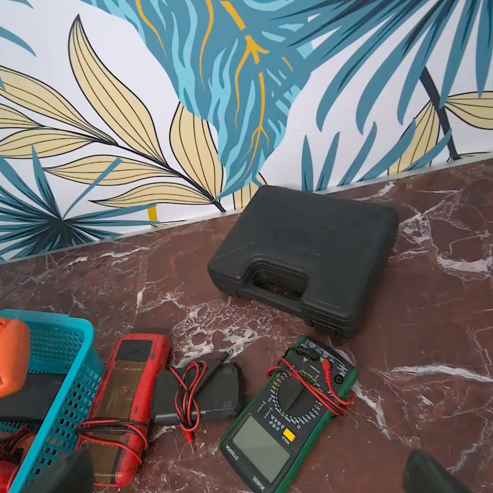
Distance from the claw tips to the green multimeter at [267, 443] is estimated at 0.30 m.
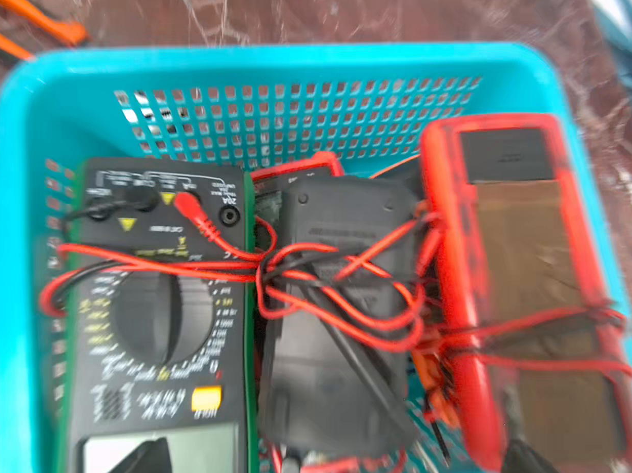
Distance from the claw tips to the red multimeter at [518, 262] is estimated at 0.15 m.
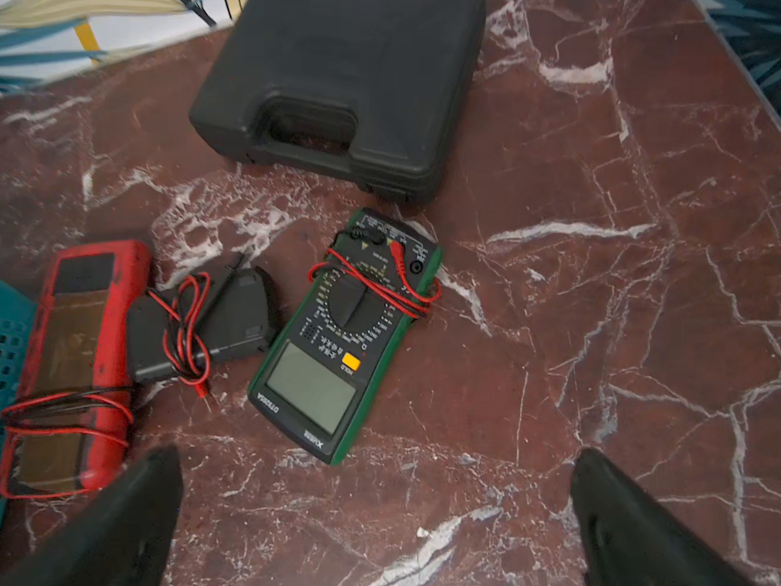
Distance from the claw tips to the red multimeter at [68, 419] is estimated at 0.32 m.
